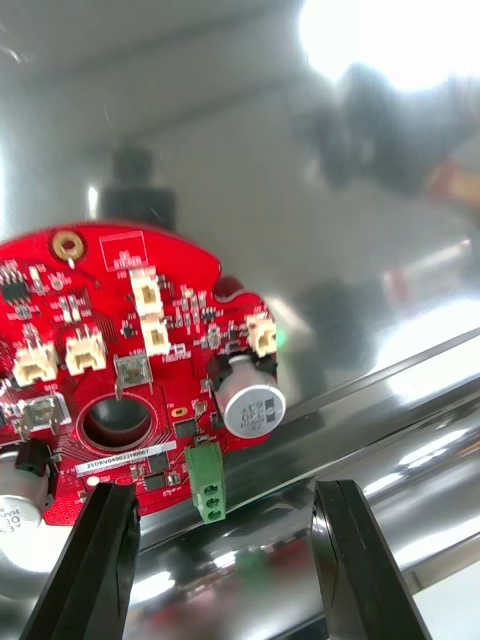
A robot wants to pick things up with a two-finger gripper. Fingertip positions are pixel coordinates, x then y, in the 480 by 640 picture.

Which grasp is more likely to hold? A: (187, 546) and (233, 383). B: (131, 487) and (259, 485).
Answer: B

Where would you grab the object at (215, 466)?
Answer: [[149, 485], [253, 464]]

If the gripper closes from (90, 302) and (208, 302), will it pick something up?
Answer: Yes

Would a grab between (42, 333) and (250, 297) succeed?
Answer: Yes

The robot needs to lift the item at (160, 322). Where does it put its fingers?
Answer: [[90, 322], [209, 304]]

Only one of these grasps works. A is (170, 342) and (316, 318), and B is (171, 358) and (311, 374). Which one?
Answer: B

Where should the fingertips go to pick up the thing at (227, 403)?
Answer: [[169, 374], [308, 363]]

